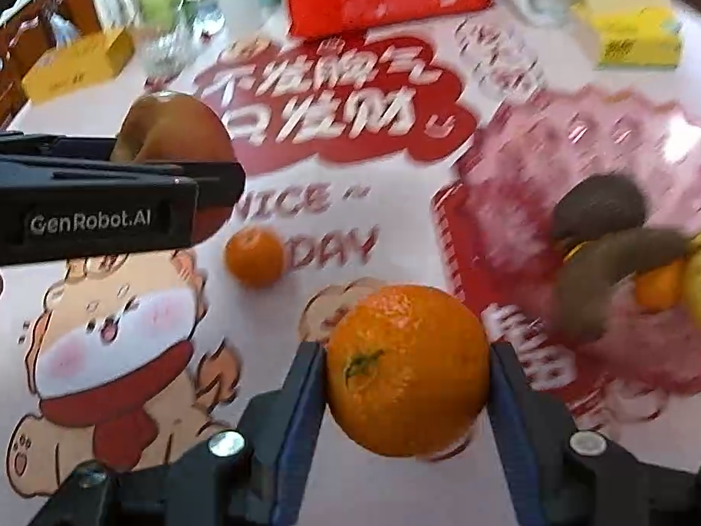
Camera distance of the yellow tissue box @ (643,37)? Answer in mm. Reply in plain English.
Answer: From the viewpoint of this photo, the yellow tissue box @ (643,37) is 488 millimeters away.
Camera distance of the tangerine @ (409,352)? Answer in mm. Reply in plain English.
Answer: From the viewpoint of this photo, the tangerine @ (409,352) is 102 millimeters away.
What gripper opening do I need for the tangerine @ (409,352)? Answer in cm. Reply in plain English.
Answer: A gripper closing on the tangerine @ (409,352) needs an opening of about 3.8 centimeters.
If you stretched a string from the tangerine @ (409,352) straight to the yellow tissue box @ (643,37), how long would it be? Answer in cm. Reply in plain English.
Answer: The tangerine @ (409,352) and the yellow tissue box @ (643,37) sit about 55.3 centimeters from each other.
